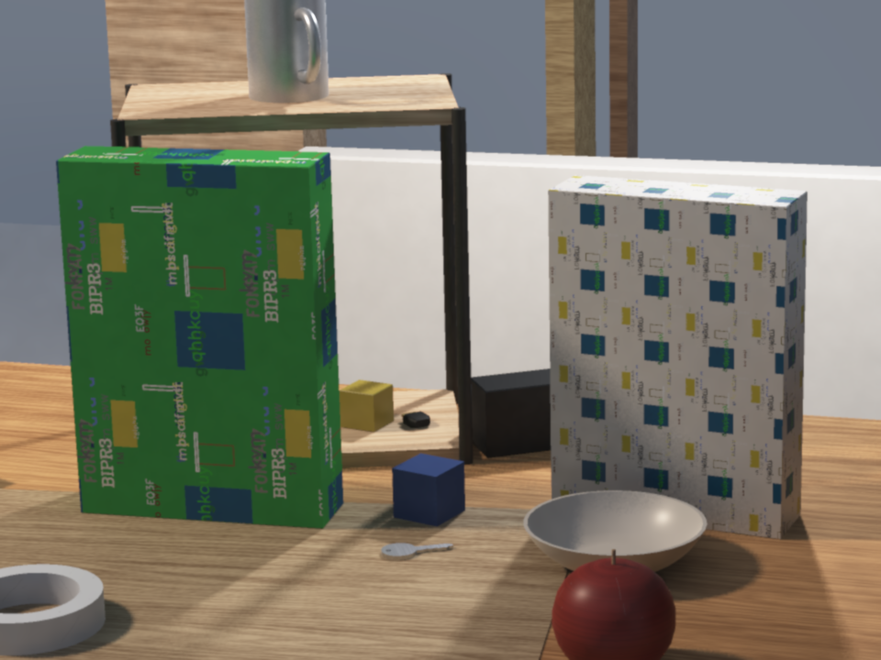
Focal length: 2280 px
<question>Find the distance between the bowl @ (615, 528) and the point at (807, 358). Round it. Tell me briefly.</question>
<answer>Close to 124 centimetres.</answer>
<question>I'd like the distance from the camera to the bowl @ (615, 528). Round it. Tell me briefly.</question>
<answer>Its depth is about 175 centimetres.</answer>
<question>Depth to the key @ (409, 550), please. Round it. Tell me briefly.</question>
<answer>Looks like 174 centimetres.</answer>
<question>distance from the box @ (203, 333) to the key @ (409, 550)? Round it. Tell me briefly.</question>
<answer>The distance is about 23 centimetres.</answer>
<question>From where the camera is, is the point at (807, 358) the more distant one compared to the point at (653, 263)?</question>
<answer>yes</answer>
